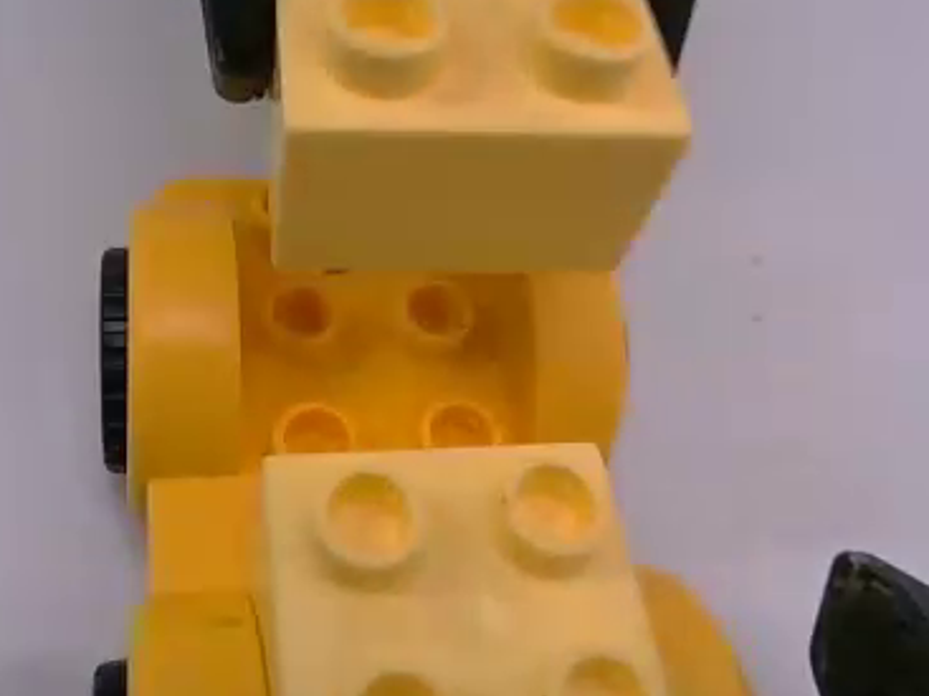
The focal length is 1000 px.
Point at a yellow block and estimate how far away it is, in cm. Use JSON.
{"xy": [256, 360], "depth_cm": 11.2}
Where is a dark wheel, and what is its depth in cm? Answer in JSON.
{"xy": [115, 264], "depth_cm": 11.5}
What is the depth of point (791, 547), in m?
0.134
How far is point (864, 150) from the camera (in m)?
0.184
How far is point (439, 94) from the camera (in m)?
0.077
